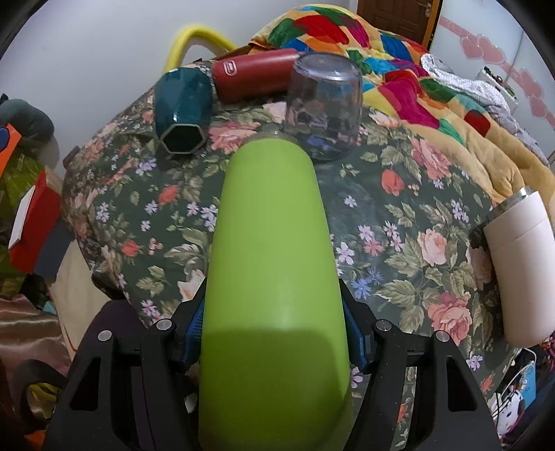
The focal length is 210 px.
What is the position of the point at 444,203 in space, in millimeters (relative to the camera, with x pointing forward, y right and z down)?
(162, 175, -26)

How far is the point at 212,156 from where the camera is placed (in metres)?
0.205

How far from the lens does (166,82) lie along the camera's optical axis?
17.0 cm

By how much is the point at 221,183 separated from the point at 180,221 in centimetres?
5.0

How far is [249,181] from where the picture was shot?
10.7 cm

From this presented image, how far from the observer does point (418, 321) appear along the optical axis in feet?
0.414

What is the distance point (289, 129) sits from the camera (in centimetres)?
18.8

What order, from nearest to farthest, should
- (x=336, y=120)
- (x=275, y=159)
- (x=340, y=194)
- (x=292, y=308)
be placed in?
(x=292, y=308), (x=275, y=159), (x=336, y=120), (x=340, y=194)

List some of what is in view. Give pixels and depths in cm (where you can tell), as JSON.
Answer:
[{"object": "flowery blanket", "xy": [398, 243], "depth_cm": 15.2}, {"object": "green cup", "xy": [273, 260], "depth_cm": 7.9}, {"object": "upside-down glass", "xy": [324, 103]}]

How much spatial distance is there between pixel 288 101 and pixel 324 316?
170 mm

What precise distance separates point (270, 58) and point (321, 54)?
0.096 metres

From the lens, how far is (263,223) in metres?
0.090

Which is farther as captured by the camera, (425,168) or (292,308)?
(425,168)

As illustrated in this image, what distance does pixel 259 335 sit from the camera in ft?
0.212

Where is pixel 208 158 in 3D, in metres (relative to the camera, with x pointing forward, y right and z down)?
(0.204, -0.063, -0.073)

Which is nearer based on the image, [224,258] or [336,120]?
[224,258]

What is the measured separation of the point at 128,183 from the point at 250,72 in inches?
7.53

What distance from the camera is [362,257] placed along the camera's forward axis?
0.496ft
